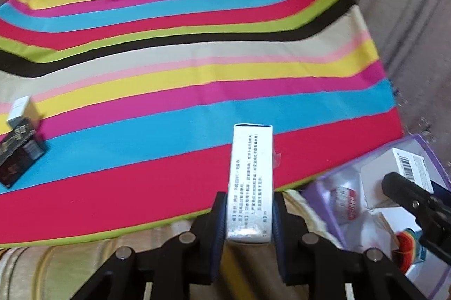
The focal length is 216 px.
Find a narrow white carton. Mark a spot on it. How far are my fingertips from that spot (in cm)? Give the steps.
Where the fingertips would meet: pixel (249, 199), depth ≈ 13.1 cm
Narrow white carton: pixel (251, 181), depth ≈ 11.4 cm
Ahead = object depth - fingertip depth = 11.4 - 13.1 = -1.7 cm
Right of the fingertips ≈ 0.1 cm
Down from the fingertips ≈ -1.4 cm
Straight-line distance = √(ahead² + right² + down²) = √((-1.7)² + 0.1² + (-1.4)²) = 2.2 cm
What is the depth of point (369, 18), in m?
0.633
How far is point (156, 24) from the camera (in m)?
0.381
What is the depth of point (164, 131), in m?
0.229
